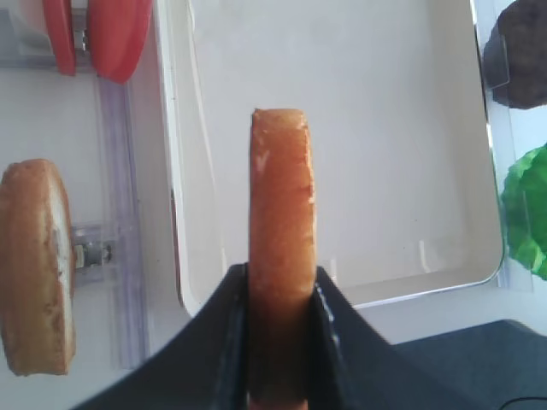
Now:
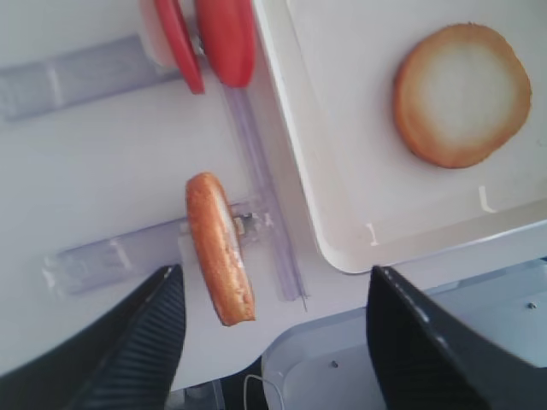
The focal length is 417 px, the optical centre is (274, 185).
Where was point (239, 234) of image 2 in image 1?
[76, 267]
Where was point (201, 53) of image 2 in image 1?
[82, 43]
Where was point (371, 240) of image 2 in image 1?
hidden
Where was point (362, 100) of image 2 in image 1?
hidden
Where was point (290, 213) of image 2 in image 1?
[150, 251]
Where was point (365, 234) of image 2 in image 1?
hidden
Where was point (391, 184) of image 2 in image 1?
hidden
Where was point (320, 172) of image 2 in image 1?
[197, 208]
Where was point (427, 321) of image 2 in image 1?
on the gripper
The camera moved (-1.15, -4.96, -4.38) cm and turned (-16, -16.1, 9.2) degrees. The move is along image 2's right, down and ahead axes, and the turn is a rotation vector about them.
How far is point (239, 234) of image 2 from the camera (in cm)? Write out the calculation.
Same point in image 1: (76, 267)
Lens distortion: small
Without the rotation = (76, 267) rotated by (16, 16.1, -9.2) degrees = (213, 166)
Disparity in y = 166 - 234 = -68 px
Pixels from centre = 166 - 185 = -19 px
Depth = (focal length * move down - pixels from centre * move ahead) / disparity = (417 * (-4.96) - (-19) * (-4.38)) / (-68) = (-2068.32 - 83.22) / (-68) = -2151.54 / (-68) = 31.6 cm
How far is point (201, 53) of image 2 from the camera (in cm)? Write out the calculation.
Same point in image 1: (82, 43)
Lens distortion: small
Without the rotation = (82, 43) rotated by (16, 16.1, -9.2) degrees = (166, -56)
Disparity in y = -56 - 53 = -109 px
Pixels from centre = -56 - 185 = -241 px
Depth = (focal length * move down - pixels from centre * move ahead) / disparity = (417 * (-4.96) - (-241) * (-4.38)) / (-109) = (-2068.32 - 1055.58) / (-109) = -3123.9 / (-109) = 28.7 cm
